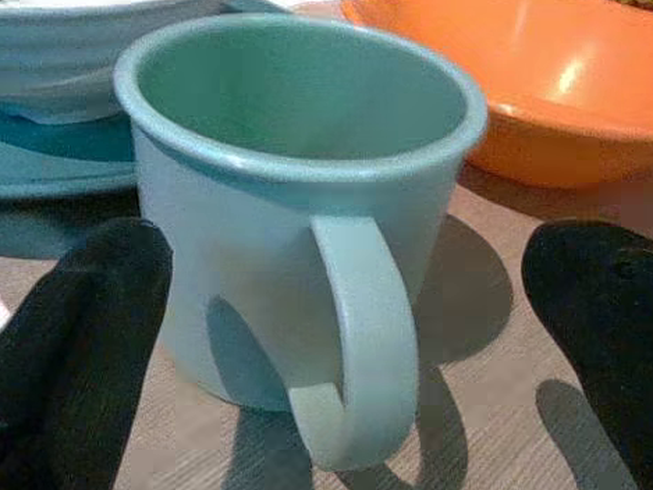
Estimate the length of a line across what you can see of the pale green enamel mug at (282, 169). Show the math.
Actual size ≈ 10.5 cm
Endpoints: (227, 400), (319, 20)
Apparent size = √((319 − 227)² + (400 − 20)²) = 391 px
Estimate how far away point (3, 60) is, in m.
0.18
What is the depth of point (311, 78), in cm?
16.0
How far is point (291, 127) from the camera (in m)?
0.17
